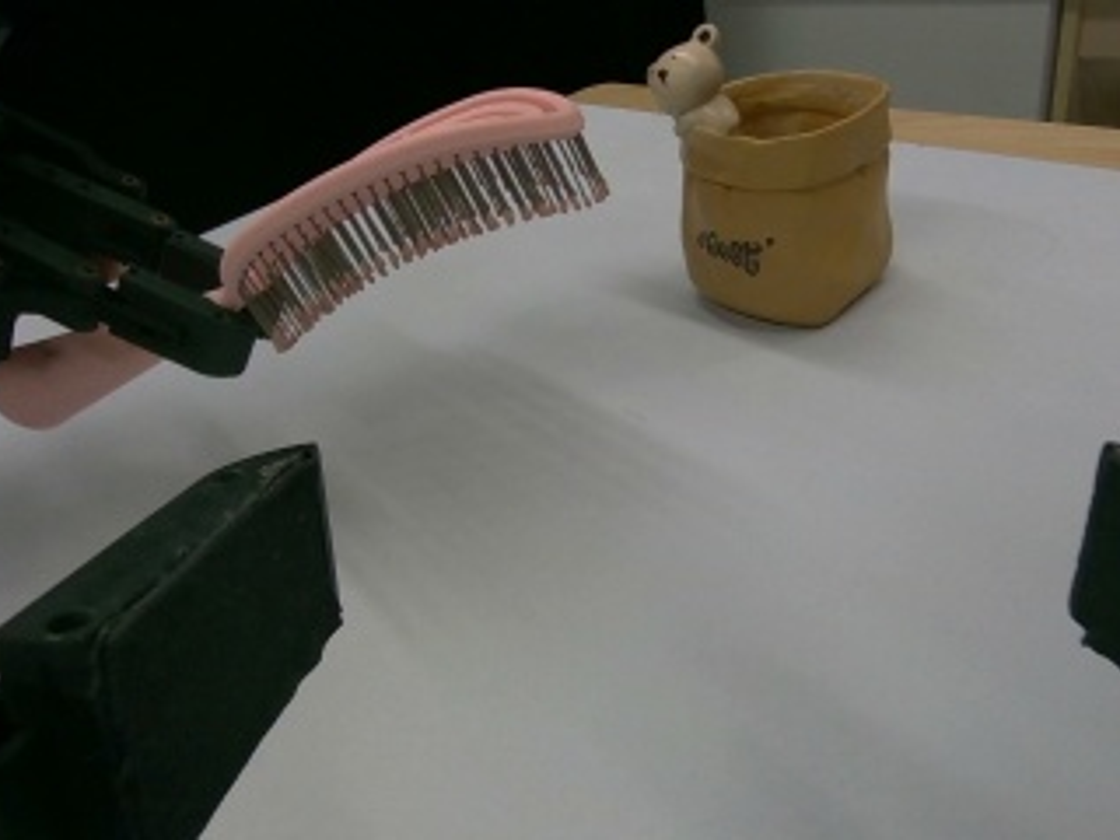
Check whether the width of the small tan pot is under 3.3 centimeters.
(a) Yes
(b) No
(b) No
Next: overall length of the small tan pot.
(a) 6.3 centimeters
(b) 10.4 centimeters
(b) 10.4 centimeters
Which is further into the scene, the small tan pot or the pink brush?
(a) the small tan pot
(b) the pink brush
(a) the small tan pot
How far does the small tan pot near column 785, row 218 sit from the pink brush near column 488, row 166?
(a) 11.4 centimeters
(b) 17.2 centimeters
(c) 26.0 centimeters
(a) 11.4 centimeters
